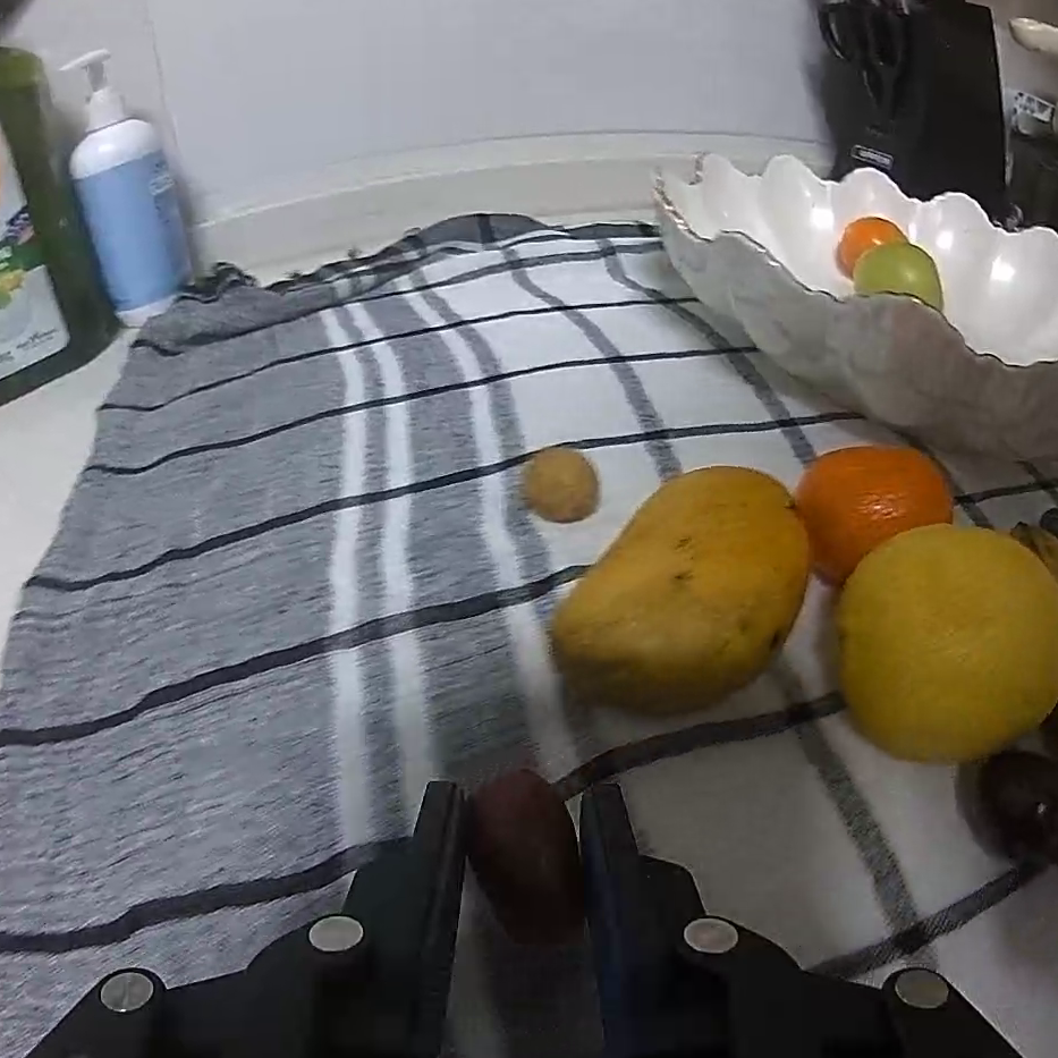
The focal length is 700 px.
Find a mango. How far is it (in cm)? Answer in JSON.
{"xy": [684, 590], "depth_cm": 14.8}
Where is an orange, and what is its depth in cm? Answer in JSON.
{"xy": [871, 510], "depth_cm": 16.4}
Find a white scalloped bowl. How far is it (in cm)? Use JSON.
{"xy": [962, 391], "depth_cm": 18.7}
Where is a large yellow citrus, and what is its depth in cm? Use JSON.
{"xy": [956, 641], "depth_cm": 11.9}
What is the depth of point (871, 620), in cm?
13.4
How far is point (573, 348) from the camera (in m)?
0.292
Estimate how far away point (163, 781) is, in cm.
15.4
